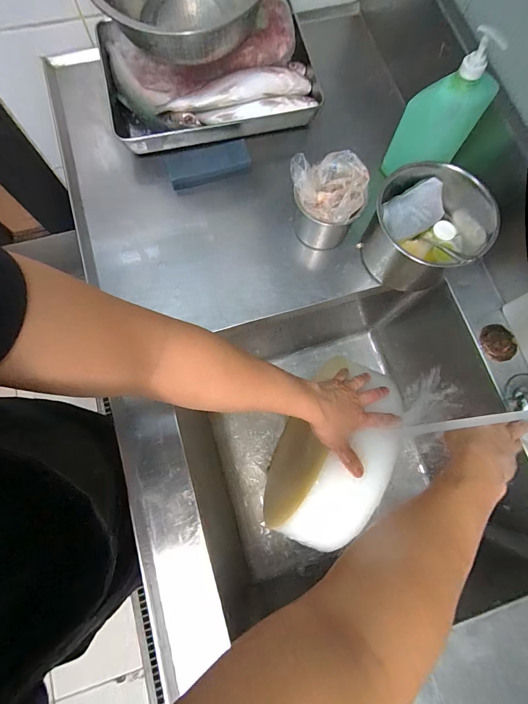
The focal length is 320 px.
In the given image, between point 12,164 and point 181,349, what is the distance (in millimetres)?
915

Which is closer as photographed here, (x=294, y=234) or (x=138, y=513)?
(x=138, y=513)

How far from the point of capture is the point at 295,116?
59.3 cm

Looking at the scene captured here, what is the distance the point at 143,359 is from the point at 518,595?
2.006 feet

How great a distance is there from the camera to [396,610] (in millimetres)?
228

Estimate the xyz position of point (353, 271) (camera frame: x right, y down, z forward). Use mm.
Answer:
(159, -143, 576)

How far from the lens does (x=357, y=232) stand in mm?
585

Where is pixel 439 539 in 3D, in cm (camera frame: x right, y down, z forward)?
(14.8, 15.9, 27.5)

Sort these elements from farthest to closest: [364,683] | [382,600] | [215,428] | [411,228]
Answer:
1. [215,428]
2. [411,228]
3. [382,600]
4. [364,683]

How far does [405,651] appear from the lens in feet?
0.681

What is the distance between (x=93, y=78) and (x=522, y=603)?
1177 millimetres

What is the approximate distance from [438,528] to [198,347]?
0.272 meters

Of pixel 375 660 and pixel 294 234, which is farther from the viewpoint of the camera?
pixel 294 234

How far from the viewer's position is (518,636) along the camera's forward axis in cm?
44.8

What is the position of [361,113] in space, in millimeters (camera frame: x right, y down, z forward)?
(195, -475, 647)

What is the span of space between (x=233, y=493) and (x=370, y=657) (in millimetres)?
643

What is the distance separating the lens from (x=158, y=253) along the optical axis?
0.577 meters

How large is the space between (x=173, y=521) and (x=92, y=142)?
71.2cm

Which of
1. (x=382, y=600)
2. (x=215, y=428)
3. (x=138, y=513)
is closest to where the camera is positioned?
(x=382, y=600)

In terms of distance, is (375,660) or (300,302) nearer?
(375,660)

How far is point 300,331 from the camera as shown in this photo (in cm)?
96.1

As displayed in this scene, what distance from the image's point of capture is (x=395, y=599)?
0.234 m

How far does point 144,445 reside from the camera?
496mm
